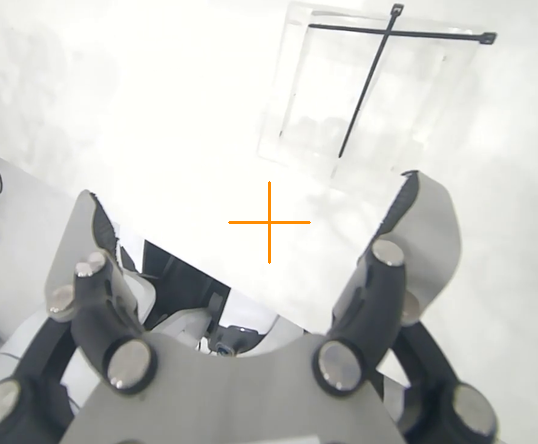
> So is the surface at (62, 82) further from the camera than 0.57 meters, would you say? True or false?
false
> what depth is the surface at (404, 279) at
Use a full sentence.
Along the camera's viewing axis, the surface at (404, 279) is 0.078 meters out.
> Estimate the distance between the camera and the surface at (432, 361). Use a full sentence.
Looking through the camera, the surface at (432, 361) is about 0.084 meters away.
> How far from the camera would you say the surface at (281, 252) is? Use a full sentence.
In this image, the depth of the surface at (281, 252) is roughly 0.266 meters.
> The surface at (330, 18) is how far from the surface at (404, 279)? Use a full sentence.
A straight line from the surface at (404, 279) to the surface at (330, 18) would be 0.168 meters long.
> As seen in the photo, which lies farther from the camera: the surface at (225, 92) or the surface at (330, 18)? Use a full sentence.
Of the two, the surface at (225, 92) and the surface at (330, 18), the farther is the surface at (225, 92).
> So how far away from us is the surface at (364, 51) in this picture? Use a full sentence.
The distance between the lens and the surface at (364, 51) is 0.161 meters.
